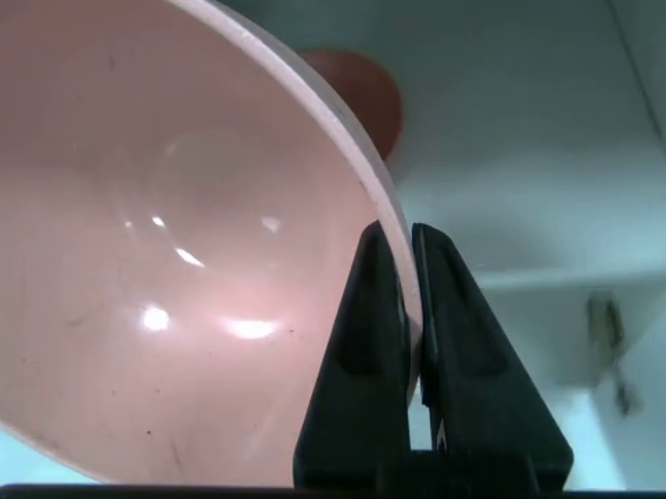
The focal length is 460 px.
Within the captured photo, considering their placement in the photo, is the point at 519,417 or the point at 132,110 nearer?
the point at 519,417

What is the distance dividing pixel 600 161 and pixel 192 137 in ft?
0.81

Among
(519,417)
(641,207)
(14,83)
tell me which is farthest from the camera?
(641,207)

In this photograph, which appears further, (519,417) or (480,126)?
(480,126)

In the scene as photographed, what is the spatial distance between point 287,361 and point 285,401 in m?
0.01

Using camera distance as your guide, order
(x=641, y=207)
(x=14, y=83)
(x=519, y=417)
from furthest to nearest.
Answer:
1. (x=641, y=207)
2. (x=14, y=83)
3. (x=519, y=417)

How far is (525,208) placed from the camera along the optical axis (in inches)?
10.58

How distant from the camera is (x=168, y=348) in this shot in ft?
0.54

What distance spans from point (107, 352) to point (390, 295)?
0.12m

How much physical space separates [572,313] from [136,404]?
0.44 m

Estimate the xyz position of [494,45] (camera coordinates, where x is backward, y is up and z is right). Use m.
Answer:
(-0.346, 0.163, 0.129)

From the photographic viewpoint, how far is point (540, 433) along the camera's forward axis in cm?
6.7

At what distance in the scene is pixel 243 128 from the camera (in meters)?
0.13

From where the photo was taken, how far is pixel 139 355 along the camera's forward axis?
16.4 cm

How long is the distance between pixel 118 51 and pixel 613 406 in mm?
450

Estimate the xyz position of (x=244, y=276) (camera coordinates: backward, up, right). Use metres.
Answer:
(-0.161, -0.010, -0.030)

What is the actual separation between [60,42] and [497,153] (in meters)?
0.25

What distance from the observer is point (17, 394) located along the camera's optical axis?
148 mm

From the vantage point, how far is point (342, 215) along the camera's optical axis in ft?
0.43

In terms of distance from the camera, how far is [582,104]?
0.29 metres

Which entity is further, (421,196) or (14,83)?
(421,196)

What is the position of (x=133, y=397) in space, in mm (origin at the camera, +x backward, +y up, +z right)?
(-158, -50, -67)

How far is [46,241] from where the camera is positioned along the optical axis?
154 millimetres
